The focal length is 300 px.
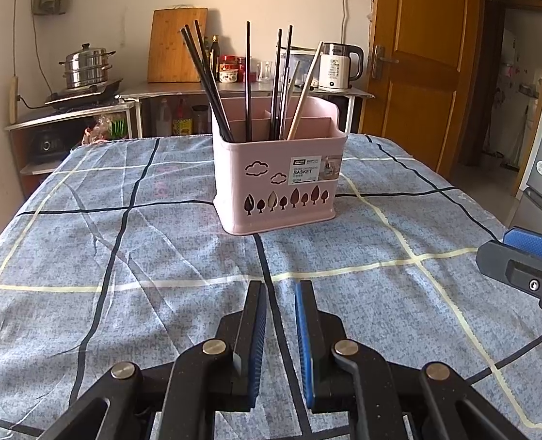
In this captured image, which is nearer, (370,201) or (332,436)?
(332,436)

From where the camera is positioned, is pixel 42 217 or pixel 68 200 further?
pixel 68 200

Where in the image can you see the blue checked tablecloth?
[93, 261]

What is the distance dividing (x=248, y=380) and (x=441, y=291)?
0.879ft

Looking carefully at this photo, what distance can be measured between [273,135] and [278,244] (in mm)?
124

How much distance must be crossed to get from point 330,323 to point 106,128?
144.6 cm

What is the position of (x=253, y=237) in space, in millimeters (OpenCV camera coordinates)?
(-19, 20, 337)

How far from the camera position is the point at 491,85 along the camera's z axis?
232.8 centimetres

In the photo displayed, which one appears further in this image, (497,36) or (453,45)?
(497,36)

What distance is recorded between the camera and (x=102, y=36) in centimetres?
127.2

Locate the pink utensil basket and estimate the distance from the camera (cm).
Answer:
[280, 176], 32.8 cm

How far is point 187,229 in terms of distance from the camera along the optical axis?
13.50 inches

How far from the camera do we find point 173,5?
128.5 centimetres

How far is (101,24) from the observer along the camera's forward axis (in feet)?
4.04

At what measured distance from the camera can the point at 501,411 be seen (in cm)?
14.6

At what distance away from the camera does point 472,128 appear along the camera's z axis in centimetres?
254.6

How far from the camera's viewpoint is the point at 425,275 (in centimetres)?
28.6

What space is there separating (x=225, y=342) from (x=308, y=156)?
10.70 inches

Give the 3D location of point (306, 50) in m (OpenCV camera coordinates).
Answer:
(0.177, -0.879, 1.359)
